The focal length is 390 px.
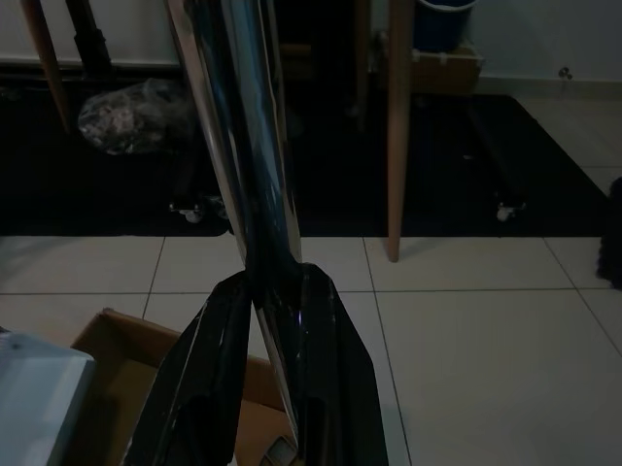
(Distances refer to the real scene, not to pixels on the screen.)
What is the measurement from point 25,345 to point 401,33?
75.6 centimetres

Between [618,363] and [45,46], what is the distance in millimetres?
1582

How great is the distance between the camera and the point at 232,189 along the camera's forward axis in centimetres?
8.5

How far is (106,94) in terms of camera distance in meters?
1.24

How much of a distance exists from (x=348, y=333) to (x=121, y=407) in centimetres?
76.6

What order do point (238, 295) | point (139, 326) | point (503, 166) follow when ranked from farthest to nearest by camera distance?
point (503, 166) > point (139, 326) > point (238, 295)

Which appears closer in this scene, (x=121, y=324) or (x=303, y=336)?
(x=303, y=336)

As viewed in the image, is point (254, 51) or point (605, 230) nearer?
point (254, 51)

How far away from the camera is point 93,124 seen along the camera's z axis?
1207 mm

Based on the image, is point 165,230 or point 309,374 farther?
point 165,230

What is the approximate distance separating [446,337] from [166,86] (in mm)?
1091

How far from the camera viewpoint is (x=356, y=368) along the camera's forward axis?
73 millimetres

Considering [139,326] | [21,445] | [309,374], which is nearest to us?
[309,374]

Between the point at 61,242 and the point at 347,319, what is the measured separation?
3.548 ft

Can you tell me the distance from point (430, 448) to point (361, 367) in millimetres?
750

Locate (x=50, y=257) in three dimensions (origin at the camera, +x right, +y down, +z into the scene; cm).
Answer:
(-62.0, 6.6, 93.1)

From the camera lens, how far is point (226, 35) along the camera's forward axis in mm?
71

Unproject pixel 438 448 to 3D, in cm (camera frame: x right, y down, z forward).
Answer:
(22.9, 39.0, 69.8)

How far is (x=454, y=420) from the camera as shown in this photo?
0.73 meters

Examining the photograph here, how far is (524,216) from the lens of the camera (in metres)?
1.13

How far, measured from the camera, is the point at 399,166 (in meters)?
0.83

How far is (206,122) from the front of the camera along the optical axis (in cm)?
7.9

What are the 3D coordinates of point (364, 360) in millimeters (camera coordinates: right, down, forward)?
(11, 25, 76)
